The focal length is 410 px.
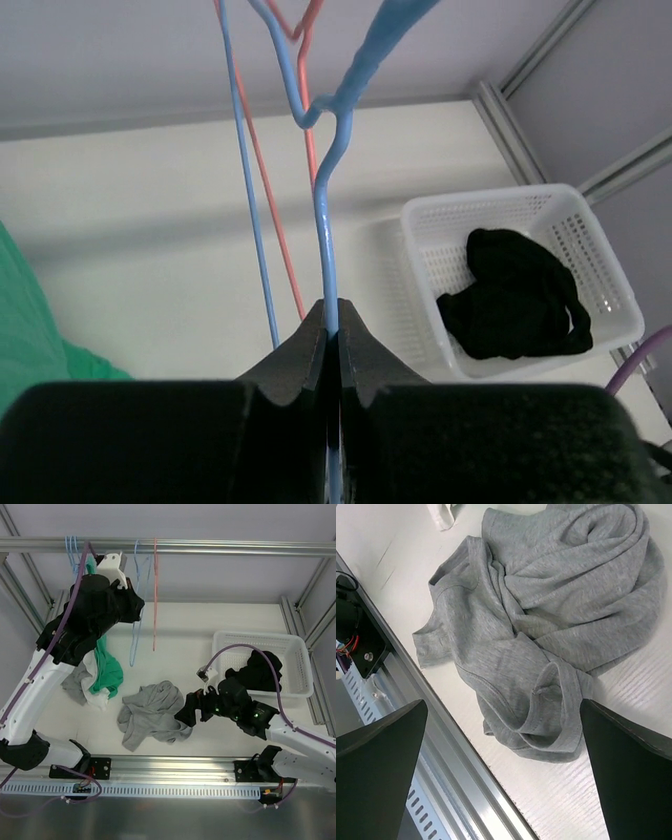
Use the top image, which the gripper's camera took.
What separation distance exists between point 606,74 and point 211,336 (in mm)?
775

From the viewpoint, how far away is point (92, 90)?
563 mm

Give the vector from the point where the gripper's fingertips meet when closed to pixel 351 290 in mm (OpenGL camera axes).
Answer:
(20, -29, -460)

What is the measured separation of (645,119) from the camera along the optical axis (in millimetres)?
654

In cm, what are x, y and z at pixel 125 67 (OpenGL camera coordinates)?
(-28.7, 25.7, -54.8)

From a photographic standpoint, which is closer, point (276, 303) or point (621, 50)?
point (276, 303)

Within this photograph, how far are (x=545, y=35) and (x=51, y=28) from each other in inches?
31.47

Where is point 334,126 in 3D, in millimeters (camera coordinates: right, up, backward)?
(-8, 230, -717)

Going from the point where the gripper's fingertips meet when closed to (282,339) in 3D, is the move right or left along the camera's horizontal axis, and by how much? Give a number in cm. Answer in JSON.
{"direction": "left", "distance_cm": 7.3}

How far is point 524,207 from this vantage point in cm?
67.6

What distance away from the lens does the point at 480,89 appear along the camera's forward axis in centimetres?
83.0

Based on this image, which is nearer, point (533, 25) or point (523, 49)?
point (533, 25)

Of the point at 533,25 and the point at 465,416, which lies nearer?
the point at 465,416

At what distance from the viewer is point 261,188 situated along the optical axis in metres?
0.632

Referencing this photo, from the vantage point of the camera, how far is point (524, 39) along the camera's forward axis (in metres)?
0.770

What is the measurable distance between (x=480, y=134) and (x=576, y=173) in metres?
0.195

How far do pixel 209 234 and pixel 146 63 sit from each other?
24.5cm

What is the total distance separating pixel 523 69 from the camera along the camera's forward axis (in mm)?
836

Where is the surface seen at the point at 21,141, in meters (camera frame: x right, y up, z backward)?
(-0.435, 0.161, -0.558)

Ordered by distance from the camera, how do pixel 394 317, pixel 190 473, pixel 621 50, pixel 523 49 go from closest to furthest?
pixel 190 473, pixel 394 317, pixel 621 50, pixel 523 49

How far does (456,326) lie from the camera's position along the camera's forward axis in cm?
58.9

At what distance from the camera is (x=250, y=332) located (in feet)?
1.787

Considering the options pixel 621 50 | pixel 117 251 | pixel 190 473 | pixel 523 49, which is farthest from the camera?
pixel 523 49

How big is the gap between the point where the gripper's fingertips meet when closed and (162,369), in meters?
0.426

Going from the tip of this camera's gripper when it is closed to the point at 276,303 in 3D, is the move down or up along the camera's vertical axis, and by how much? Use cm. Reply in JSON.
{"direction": "down", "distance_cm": 4.5}

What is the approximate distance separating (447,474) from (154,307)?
55.2cm
